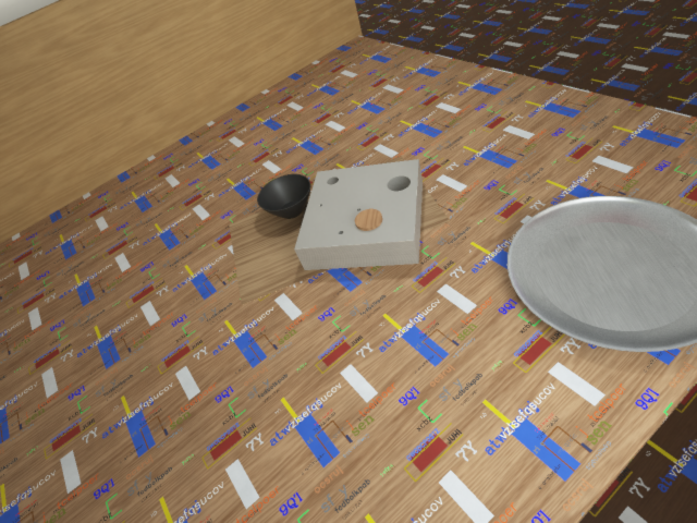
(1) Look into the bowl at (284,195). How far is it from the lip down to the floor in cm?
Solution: 4
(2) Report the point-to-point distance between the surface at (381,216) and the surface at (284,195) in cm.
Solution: 26
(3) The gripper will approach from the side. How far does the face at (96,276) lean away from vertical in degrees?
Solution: 90
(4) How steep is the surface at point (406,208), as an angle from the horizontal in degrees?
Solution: 0
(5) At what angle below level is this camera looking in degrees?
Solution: 45
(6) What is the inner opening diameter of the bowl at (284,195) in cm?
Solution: 10
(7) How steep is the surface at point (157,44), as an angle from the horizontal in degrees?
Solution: 90
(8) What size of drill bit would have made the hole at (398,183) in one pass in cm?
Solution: 4
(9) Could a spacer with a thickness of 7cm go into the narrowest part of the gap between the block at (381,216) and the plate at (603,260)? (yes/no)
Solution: Yes.
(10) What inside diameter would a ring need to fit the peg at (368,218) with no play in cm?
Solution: 4
